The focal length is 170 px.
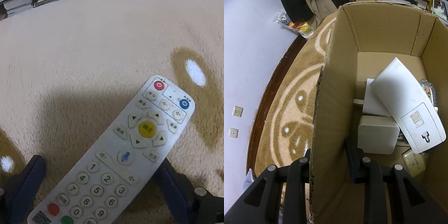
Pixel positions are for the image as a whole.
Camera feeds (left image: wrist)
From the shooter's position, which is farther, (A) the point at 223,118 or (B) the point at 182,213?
(A) the point at 223,118

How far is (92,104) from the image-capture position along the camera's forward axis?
132mm

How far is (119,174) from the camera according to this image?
3.76 inches

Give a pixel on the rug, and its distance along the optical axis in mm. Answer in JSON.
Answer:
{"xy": [72, 68], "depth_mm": 148}

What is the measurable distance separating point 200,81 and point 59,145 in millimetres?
130

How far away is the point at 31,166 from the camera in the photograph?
0.091 m

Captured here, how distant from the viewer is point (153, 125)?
0.345ft

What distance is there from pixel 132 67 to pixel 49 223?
0.451ft

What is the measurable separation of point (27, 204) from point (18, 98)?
9.8cm

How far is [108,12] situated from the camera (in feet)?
0.611

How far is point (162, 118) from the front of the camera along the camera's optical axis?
4.19 inches

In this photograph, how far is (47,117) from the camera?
12.8 cm

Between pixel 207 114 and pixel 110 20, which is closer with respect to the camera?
pixel 207 114

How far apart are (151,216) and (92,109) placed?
91 mm

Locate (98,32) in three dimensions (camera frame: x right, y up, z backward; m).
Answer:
(-0.014, 0.086, -0.168)

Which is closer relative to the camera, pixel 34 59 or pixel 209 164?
pixel 209 164

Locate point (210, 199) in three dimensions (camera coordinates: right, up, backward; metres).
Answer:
(0.050, -0.043, -0.066)

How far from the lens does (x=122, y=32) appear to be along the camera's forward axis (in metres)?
0.166
